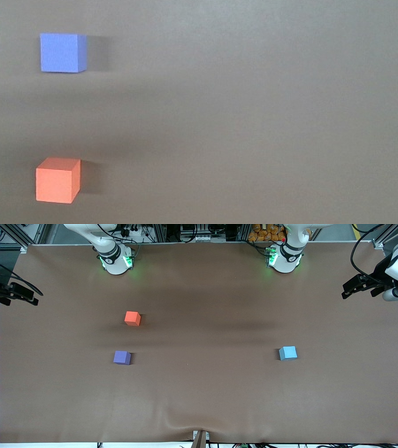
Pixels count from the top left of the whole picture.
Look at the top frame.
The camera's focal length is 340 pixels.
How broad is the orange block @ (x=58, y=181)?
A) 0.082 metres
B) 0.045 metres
A
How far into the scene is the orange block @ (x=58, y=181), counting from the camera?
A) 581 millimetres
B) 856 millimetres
A
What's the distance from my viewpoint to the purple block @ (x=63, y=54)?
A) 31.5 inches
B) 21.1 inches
B
